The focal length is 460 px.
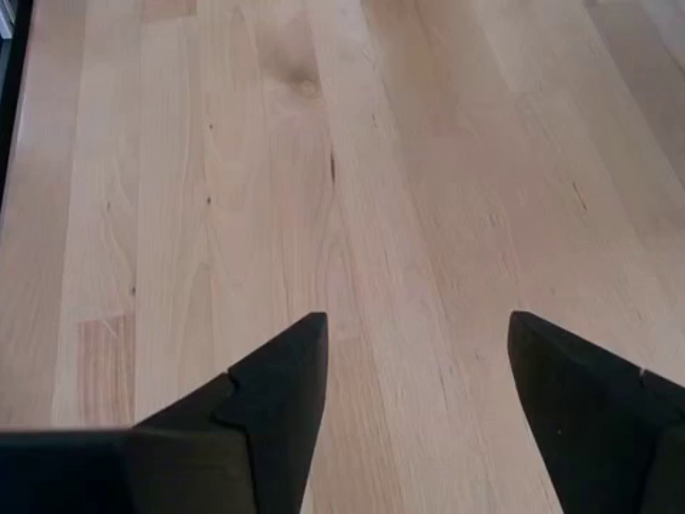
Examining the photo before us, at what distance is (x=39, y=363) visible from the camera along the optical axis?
0.951 ft

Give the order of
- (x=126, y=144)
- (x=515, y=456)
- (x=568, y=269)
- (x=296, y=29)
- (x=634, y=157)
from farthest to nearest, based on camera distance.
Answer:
(x=296, y=29), (x=126, y=144), (x=634, y=157), (x=568, y=269), (x=515, y=456)

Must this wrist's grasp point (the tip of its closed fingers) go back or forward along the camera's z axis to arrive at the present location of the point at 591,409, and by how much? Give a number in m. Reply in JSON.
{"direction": "back", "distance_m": 0.037}

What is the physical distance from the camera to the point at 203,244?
1.027 ft

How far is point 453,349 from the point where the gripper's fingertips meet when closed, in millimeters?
174

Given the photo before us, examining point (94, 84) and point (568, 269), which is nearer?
point (568, 269)

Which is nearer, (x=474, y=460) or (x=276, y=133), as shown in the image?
(x=474, y=460)

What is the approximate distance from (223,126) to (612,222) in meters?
0.28

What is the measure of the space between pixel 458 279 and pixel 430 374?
6.3 centimetres

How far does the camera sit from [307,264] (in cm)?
30.1

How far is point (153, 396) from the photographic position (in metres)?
0.28

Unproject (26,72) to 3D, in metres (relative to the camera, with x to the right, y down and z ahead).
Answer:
(-0.251, -0.148, 0.389)

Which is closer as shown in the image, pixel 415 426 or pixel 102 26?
pixel 415 426

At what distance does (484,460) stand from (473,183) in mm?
176

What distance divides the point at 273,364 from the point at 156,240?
266 millimetres

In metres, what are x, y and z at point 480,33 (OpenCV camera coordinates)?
(0.114, -0.184, 0.372)

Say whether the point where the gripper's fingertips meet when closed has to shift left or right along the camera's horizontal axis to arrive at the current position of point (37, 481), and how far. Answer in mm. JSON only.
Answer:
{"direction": "left", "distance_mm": 43}

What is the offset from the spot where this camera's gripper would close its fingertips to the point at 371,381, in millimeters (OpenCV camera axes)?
(-2, 54, 160)

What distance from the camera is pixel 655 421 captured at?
58 millimetres

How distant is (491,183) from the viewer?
31.5 centimetres

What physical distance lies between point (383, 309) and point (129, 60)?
29.1 centimetres

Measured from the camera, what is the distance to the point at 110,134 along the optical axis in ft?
1.17

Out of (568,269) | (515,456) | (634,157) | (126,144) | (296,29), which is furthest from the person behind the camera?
(296,29)

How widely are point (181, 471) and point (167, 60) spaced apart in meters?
0.40

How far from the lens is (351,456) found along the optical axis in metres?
0.25

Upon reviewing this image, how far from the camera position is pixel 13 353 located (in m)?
0.29

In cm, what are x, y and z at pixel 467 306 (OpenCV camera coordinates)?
(7.7, 3.0, 28.1)
